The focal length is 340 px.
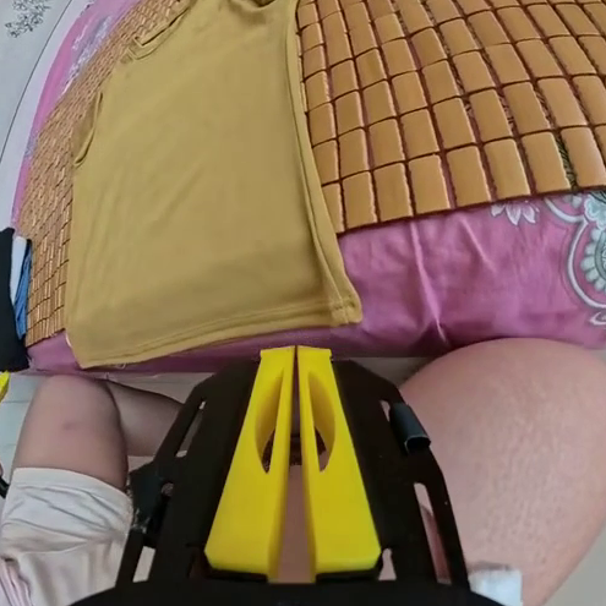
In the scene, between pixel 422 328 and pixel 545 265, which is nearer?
pixel 545 265

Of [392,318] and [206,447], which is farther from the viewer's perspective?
[392,318]

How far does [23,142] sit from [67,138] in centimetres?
60.2

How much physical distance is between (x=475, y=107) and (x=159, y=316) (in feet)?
1.137

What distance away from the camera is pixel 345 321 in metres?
0.242

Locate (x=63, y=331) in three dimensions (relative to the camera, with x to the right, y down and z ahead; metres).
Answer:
(-0.424, 0.038, 0.517)

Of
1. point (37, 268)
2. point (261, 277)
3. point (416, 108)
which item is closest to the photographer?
point (416, 108)

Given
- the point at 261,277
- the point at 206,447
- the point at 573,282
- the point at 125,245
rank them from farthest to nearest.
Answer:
the point at 125,245 > the point at 261,277 > the point at 573,282 > the point at 206,447

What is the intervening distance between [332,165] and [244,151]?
10.1cm

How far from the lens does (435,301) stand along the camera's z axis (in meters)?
0.224

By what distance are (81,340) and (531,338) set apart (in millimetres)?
575

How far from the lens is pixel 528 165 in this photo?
17.4 centimetres

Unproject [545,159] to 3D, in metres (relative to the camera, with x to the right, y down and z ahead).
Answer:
(0.143, -0.089, 0.168)

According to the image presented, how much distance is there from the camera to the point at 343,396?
9.2 centimetres

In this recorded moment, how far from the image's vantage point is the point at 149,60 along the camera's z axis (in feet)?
1.606

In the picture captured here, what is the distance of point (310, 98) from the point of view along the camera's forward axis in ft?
0.912

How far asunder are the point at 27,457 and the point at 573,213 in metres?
0.647

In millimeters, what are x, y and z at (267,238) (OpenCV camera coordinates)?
(-28, -52, 271)

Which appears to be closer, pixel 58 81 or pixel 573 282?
pixel 573 282

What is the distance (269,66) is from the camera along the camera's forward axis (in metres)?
0.311

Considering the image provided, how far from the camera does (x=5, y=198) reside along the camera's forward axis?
93.5 cm

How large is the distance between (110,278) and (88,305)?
0.076 metres

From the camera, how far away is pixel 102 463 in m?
0.417
